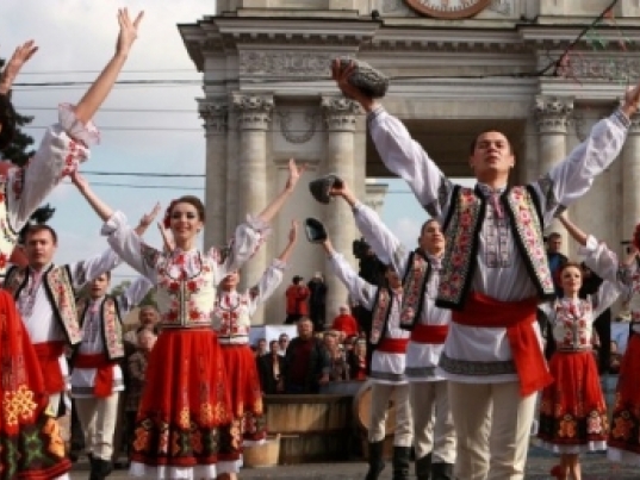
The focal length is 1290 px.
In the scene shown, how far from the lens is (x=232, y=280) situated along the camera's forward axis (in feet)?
37.9

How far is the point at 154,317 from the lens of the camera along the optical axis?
15702mm

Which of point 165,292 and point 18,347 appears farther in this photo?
point 165,292

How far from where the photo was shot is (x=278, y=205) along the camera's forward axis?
29.9ft

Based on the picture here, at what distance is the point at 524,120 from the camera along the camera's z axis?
34838mm

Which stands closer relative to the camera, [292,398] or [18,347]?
[18,347]

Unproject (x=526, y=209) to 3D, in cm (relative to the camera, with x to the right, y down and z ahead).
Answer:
(99, -15, 624)

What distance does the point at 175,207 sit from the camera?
8.87 metres

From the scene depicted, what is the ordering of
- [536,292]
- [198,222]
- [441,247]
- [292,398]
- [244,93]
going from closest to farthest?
[536,292] → [198,222] → [441,247] → [292,398] → [244,93]

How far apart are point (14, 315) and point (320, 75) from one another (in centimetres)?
2911

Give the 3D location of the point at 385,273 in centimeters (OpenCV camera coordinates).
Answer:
(64, 32, 1255)

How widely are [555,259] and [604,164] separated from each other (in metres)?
10.5

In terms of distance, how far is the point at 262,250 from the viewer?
1324 inches

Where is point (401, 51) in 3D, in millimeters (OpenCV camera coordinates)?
(2176, -5057, 34736)

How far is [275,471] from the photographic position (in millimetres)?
14004

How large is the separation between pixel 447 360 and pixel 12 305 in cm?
219

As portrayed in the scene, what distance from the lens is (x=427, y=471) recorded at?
11.3 meters

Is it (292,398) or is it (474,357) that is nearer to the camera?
(474,357)

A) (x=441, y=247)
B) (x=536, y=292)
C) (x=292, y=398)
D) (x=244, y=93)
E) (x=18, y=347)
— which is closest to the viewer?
(x=18, y=347)

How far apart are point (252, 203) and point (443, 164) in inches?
464

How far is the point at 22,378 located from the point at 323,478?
7943 millimetres

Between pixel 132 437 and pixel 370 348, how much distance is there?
3829 mm

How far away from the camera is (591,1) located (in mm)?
35200
